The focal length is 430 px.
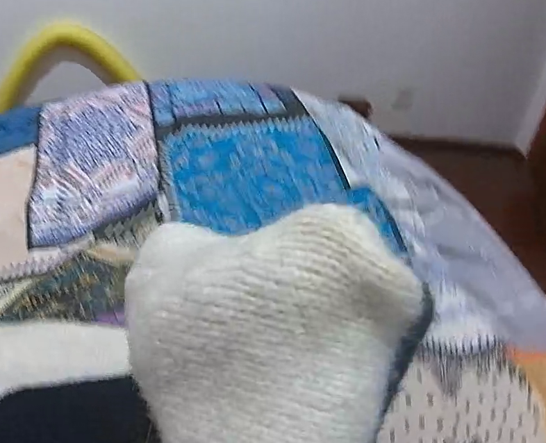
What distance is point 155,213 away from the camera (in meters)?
0.433

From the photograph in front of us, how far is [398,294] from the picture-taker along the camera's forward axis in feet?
0.232

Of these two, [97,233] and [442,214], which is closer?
[97,233]

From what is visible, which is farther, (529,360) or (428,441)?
(529,360)

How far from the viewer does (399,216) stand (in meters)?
0.522

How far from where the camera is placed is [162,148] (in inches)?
21.77

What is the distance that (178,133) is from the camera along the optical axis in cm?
56.9

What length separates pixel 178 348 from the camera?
0.230 ft

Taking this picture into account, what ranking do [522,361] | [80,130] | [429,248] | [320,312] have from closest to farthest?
[320,312] < [522,361] < [429,248] < [80,130]

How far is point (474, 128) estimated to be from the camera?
6.409 feet

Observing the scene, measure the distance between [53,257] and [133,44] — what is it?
1045 mm

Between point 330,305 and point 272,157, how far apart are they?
1.647ft

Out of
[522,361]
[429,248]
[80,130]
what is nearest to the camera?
[522,361]

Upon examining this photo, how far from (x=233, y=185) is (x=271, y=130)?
4.83 inches

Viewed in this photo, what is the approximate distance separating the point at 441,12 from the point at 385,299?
1801 millimetres

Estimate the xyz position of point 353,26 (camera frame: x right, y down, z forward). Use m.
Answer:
(0.305, -0.729, 1.451)

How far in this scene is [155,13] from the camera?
3.983 ft

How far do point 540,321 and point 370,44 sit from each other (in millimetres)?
1320

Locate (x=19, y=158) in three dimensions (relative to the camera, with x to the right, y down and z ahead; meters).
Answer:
(-0.346, -0.103, 0.517)

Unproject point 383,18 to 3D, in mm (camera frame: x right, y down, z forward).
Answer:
(427, -782, 1457)

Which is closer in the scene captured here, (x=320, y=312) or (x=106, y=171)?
(x=320, y=312)

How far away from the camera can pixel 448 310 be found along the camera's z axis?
0.417 meters
